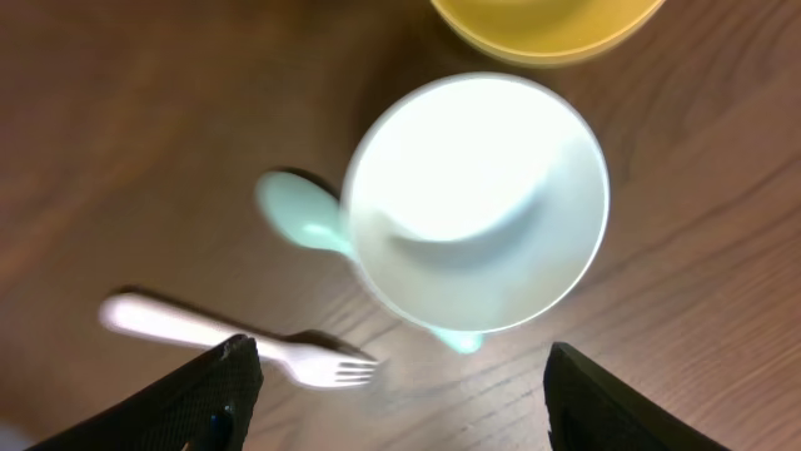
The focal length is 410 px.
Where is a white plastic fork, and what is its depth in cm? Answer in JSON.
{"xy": [140, 317], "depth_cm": 23.1}
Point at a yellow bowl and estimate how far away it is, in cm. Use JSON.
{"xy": [530, 31], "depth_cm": 19.5}
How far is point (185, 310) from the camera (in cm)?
23.7
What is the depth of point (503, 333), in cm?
25.1
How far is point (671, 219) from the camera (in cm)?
23.3
